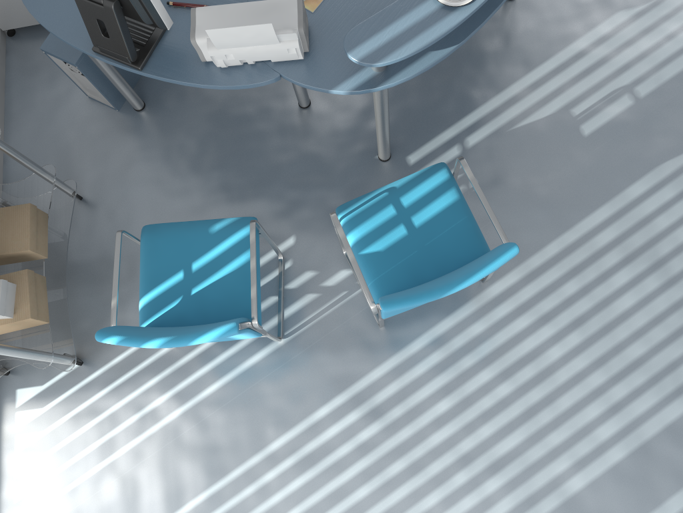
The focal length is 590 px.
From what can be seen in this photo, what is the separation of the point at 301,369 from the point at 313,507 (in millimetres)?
565

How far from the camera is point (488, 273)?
1915mm

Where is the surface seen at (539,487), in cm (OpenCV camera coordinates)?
(79, 92, 237)

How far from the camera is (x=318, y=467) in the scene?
247 centimetres

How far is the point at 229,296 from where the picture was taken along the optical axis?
2277mm

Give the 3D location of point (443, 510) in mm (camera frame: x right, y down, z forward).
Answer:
(409, 1021, 2379)

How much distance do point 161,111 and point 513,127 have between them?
173 centimetres

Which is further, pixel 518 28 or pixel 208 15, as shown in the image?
pixel 518 28

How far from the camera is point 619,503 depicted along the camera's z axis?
2.32 m

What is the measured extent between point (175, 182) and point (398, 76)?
4.33 feet

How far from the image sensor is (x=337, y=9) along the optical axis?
7.01 feet

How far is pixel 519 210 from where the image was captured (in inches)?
105

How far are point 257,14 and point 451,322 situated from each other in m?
1.46

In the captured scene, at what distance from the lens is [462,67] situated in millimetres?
2874

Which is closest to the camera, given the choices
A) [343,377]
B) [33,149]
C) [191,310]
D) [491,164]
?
[191,310]

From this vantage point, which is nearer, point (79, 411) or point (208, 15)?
point (208, 15)

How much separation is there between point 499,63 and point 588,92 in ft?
1.43

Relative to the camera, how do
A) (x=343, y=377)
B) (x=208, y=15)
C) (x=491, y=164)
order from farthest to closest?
(x=491, y=164), (x=343, y=377), (x=208, y=15)

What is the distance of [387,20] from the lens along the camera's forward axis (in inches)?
76.5

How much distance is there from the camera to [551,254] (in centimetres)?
260

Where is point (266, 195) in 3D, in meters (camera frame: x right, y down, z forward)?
(-0.36, -0.29, 2.80)

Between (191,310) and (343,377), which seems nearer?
(191,310)

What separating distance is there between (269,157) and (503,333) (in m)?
1.35
